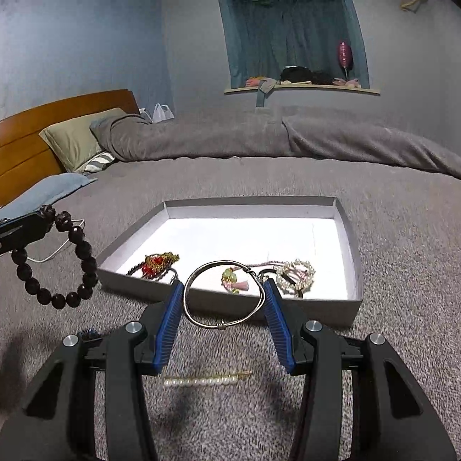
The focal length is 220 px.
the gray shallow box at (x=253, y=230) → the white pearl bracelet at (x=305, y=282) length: 5.1 inches
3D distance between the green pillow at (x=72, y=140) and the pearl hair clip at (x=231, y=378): 55.4 inches
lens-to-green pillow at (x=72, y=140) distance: 39.3 inches
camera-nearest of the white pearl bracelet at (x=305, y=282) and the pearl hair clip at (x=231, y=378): the pearl hair clip
